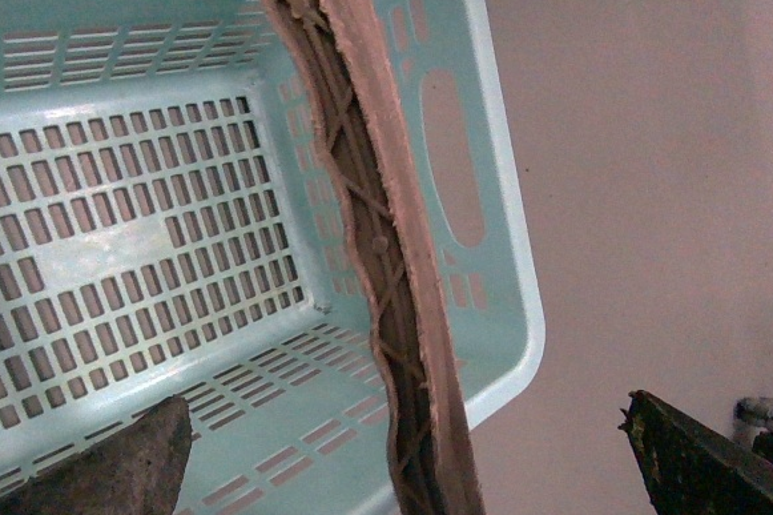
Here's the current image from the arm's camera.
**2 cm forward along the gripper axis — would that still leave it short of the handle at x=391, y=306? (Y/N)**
N

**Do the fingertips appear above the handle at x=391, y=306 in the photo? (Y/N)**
N.

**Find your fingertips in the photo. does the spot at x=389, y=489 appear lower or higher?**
The spot at x=389, y=489 is lower in the photo.

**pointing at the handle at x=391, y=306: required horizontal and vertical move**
Relative to where the gripper currently aims, the handle at x=391, y=306 lies 0.2 cm to the left and 1.4 cm up.

